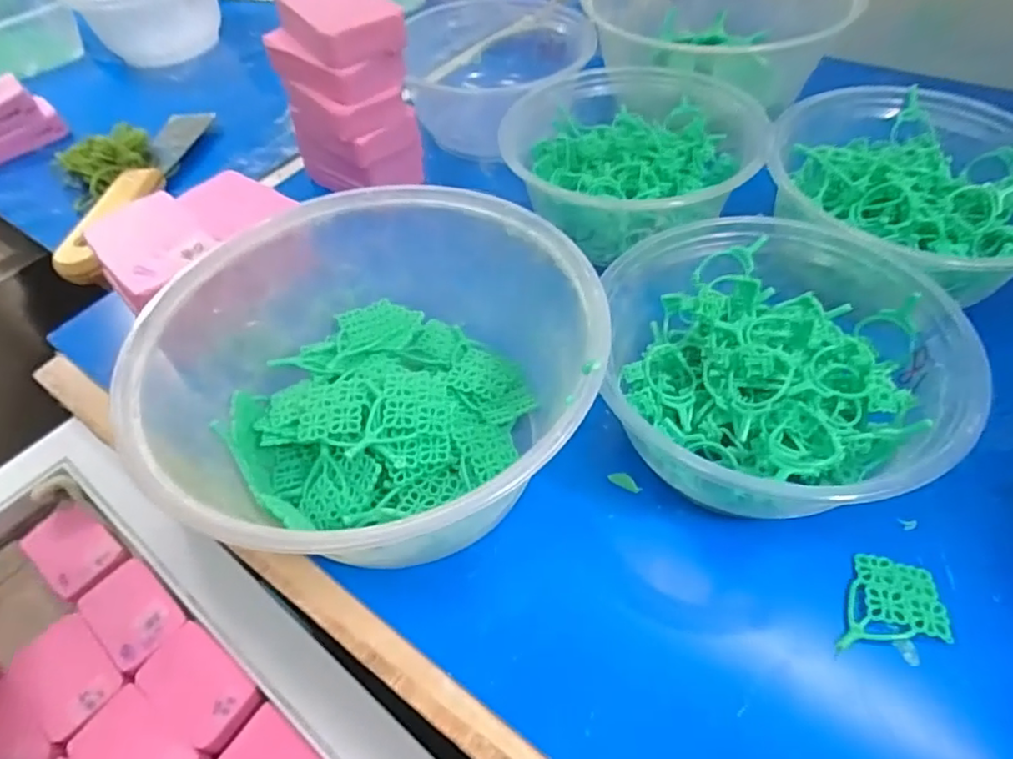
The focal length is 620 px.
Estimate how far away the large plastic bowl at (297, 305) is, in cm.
25.2
